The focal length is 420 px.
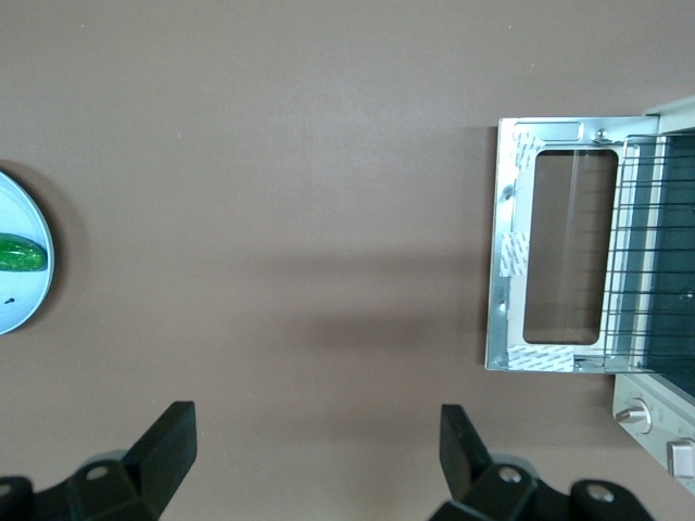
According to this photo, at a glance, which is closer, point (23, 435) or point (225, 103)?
point (225, 103)

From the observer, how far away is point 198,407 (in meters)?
0.556

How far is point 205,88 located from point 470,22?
311 mm

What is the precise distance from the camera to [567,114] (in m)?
0.479

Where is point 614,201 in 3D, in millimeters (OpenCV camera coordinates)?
(311, -71, 493)

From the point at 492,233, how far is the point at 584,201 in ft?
0.409

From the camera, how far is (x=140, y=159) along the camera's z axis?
502mm

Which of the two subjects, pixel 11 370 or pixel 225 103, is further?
pixel 11 370

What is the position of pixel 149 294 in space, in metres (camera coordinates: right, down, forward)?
(-0.259, 0.043, 0.531)

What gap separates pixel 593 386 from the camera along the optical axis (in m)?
0.534

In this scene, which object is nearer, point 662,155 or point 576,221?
point 662,155

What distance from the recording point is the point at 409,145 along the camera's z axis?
0.490 meters

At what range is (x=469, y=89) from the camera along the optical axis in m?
0.477

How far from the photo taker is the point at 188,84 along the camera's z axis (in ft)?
1.591

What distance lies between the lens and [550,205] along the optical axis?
497mm

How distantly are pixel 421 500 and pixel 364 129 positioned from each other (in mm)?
496

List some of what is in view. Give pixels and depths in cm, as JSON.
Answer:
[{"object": "flat oven door", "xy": [501, 255], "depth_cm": 47.4}]

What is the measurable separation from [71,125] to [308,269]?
0.334 metres
